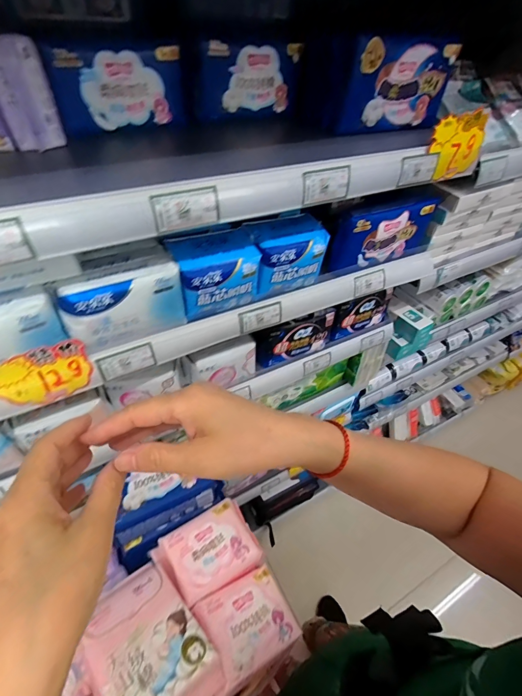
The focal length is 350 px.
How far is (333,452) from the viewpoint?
249mm

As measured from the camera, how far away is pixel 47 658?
0.492ft

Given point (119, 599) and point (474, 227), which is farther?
point (474, 227)

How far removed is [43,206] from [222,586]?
0.44m

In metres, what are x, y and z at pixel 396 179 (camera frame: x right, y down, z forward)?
(0.172, -0.213, 0.437)

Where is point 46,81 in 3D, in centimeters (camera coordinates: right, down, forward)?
(-21.0, -26.1, 33.7)

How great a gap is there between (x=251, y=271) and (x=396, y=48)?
30.8 cm

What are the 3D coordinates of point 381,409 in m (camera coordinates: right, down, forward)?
(0.412, 0.210, 1.179)

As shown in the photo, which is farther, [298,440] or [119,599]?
[119,599]

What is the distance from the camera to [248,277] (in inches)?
16.83

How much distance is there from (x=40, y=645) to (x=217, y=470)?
0.368 feet

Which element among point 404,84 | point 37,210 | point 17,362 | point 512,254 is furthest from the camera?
point 512,254

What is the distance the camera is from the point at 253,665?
369mm

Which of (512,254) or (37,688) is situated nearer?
(37,688)

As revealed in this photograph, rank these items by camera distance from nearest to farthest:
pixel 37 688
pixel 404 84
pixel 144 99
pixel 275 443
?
pixel 37 688
pixel 275 443
pixel 144 99
pixel 404 84

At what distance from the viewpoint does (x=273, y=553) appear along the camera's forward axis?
4.141ft

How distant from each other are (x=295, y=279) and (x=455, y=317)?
70.0 cm

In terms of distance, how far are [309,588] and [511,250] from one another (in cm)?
123.7

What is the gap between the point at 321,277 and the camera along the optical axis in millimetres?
518

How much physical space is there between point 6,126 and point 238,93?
268 mm

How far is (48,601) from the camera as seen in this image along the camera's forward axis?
15.9cm

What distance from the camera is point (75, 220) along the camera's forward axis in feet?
0.95

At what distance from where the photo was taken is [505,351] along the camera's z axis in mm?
1733
